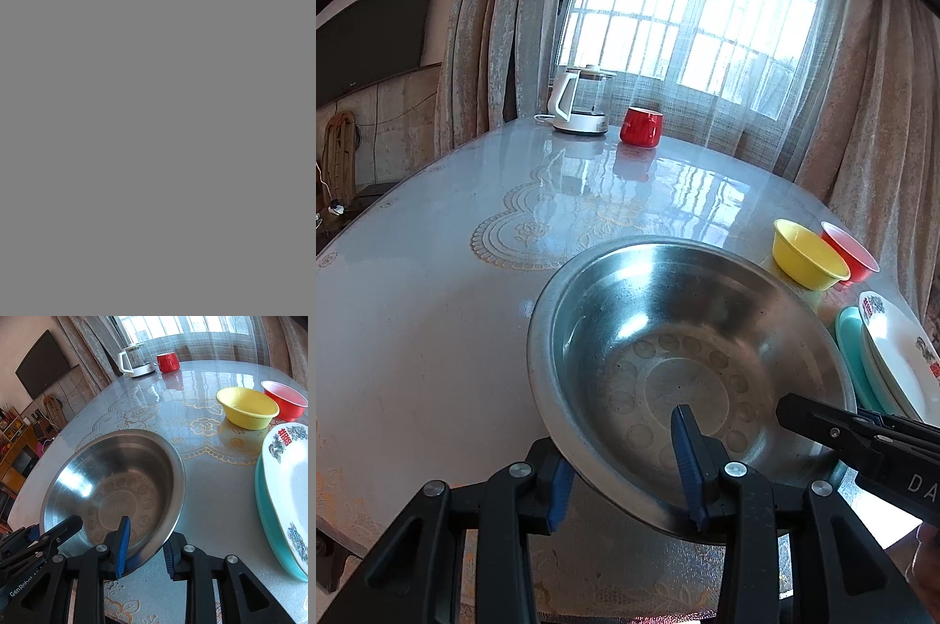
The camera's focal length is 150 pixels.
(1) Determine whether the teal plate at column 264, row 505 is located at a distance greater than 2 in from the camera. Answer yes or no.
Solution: Yes.
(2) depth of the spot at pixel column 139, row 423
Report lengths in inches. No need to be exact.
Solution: 11 in.
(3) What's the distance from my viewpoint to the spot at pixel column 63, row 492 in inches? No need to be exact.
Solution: 7 in.
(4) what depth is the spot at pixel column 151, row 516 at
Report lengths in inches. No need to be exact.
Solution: 6 in.
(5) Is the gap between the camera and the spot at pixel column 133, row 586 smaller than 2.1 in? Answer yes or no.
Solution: No.
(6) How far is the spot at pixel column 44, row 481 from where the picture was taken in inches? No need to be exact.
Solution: 11 in.
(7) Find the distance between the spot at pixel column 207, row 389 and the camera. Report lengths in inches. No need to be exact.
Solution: 13 in.
